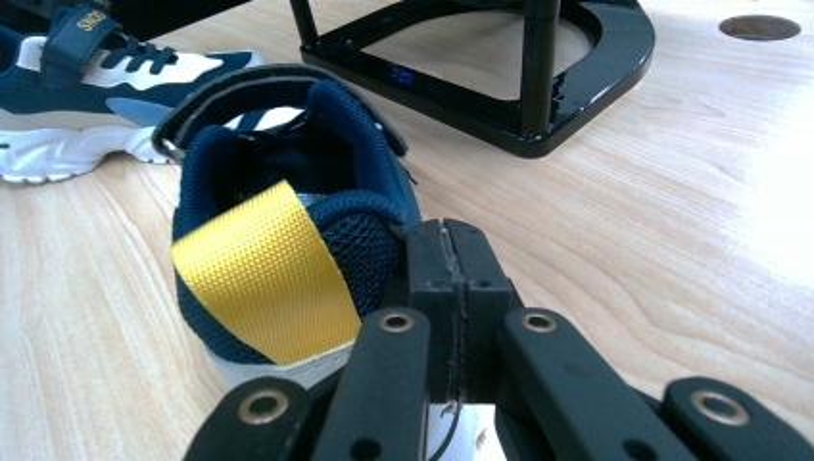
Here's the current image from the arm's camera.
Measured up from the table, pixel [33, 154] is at 22 mm.
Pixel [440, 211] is 0 mm above the table.
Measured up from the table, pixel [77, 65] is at 74 mm.
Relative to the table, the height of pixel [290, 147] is 68 mm.
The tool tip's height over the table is 67 mm.
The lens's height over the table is 154 mm.
